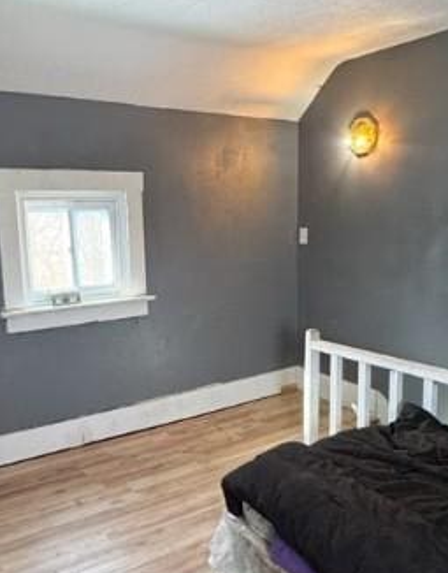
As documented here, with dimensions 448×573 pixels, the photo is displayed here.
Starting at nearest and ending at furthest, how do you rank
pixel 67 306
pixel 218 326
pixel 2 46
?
1. pixel 2 46
2. pixel 67 306
3. pixel 218 326

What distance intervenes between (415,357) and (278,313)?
1.12 meters

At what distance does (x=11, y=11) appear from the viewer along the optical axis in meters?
2.54

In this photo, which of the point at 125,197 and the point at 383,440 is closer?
the point at 383,440

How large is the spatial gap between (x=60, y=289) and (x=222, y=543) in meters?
1.79

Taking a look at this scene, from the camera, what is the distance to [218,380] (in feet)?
12.8

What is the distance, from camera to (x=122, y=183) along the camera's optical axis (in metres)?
3.31

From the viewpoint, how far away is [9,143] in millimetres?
2959

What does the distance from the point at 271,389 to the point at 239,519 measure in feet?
6.97

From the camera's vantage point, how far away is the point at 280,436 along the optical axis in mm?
3444

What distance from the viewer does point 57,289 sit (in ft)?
10.6

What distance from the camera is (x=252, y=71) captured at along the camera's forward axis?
3.48 m

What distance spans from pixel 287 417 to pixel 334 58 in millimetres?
2400

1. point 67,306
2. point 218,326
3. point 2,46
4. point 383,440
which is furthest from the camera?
point 218,326

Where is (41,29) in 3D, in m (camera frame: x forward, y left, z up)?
(2.68, 0.90, 1.24)

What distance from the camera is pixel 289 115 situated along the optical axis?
13.3 feet

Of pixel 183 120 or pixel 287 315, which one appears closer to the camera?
pixel 183 120

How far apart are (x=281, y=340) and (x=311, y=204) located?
1.05 metres

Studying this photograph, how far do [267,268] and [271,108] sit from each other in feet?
3.71

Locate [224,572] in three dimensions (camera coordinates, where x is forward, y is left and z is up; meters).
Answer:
(2.10, 0.01, -1.15)

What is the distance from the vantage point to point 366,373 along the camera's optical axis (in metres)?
2.54

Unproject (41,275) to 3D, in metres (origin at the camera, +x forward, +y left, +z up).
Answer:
(3.18, 1.09, 0.06)

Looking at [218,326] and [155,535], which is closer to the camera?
[155,535]
